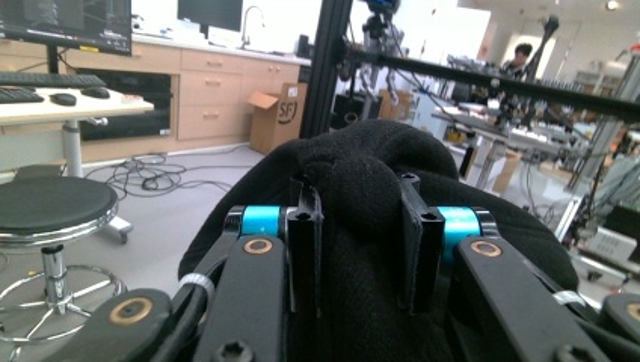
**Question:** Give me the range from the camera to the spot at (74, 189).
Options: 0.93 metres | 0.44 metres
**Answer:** 0.93 metres

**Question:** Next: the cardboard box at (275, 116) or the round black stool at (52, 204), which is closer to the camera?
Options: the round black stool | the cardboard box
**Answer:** the round black stool

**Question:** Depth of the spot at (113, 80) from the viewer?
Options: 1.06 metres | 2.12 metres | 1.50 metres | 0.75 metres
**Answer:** 2.12 metres

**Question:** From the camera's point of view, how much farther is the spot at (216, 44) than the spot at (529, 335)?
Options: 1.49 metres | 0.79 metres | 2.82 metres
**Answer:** 2.82 metres

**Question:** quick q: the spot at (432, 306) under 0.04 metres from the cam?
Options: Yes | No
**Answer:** No

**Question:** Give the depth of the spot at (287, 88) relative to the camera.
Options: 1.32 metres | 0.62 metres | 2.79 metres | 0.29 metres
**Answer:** 2.79 metres

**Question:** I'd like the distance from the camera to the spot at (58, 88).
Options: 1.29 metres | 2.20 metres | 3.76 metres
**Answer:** 1.29 metres

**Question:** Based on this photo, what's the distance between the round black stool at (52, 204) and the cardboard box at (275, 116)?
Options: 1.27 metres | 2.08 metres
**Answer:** 2.08 metres

